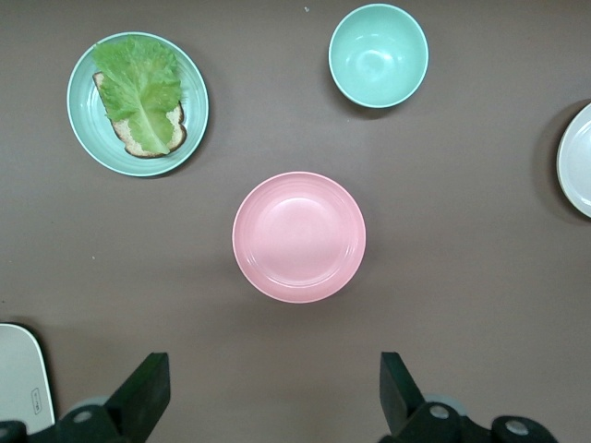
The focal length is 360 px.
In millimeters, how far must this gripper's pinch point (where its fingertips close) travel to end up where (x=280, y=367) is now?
452

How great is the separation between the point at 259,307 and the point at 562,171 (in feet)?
1.658

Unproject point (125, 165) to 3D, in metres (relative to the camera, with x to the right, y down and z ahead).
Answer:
(-0.260, -0.090, 0.534)

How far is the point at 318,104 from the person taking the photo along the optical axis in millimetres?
538

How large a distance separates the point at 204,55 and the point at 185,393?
53.4cm

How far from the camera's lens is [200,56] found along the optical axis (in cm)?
52.9

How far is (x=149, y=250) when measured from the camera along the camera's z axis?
0.558m

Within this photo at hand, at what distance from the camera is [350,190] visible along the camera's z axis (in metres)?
0.554

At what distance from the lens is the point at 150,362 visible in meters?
0.139

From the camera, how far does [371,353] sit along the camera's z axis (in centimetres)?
58.1

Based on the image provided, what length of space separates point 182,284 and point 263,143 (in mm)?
255

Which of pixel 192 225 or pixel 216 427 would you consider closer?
pixel 192 225

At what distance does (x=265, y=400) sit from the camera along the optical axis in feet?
1.929

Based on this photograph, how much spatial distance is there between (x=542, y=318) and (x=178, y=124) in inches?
25.67

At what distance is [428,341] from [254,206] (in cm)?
35.4

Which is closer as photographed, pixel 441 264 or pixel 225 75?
pixel 225 75

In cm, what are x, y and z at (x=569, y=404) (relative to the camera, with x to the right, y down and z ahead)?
(45.3, 30.0, 59.5)

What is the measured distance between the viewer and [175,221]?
55.4 centimetres

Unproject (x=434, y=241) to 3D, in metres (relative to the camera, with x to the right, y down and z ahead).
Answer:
(0.214, 0.025, 0.562)

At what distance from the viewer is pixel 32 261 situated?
0.558 m

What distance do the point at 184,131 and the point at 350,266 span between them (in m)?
0.320

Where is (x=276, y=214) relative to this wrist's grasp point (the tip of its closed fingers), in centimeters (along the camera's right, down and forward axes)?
(-2.3, -7.9, 38.5)

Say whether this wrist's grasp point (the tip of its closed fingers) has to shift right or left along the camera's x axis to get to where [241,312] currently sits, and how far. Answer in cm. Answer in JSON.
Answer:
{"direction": "left", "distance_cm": 8.1}

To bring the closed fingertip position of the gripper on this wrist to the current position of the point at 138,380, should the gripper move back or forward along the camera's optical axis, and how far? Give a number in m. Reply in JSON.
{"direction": "back", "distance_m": 0.039}

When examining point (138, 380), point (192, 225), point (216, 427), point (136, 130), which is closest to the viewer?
point (138, 380)

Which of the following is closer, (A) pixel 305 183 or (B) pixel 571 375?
(A) pixel 305 183

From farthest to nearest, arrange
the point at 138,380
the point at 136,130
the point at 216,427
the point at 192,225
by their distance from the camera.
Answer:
the point at 216,427 → the point at 192,225 → the point at 136,130 → the point at 138,380
